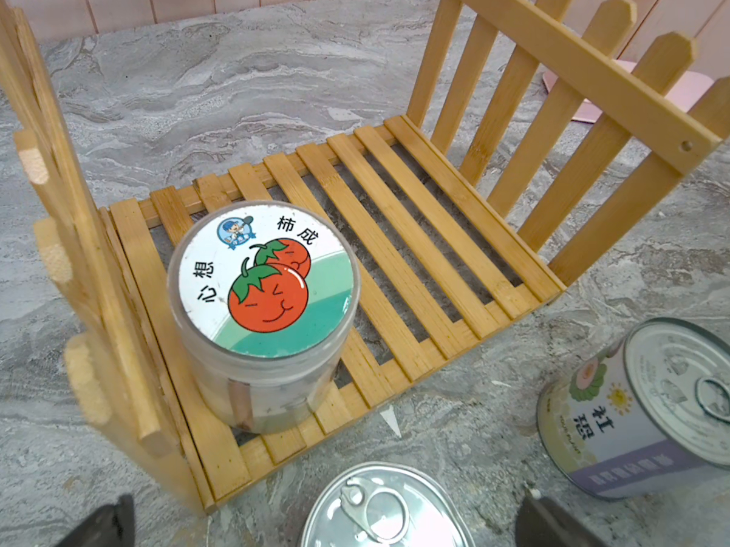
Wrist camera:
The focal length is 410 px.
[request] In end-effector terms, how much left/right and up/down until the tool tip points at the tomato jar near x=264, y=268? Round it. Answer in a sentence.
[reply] That's 3 cm to the left and 1 cm up.
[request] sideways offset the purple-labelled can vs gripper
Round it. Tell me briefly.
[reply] 16 cm to the right.
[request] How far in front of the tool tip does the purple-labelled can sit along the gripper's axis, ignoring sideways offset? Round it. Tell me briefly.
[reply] 8 cm along the approach axis.
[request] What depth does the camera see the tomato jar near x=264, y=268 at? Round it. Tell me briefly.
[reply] 18 cm from the camera.
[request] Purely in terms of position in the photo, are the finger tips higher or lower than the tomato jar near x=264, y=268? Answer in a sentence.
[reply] The finger tips are lower in the photo.
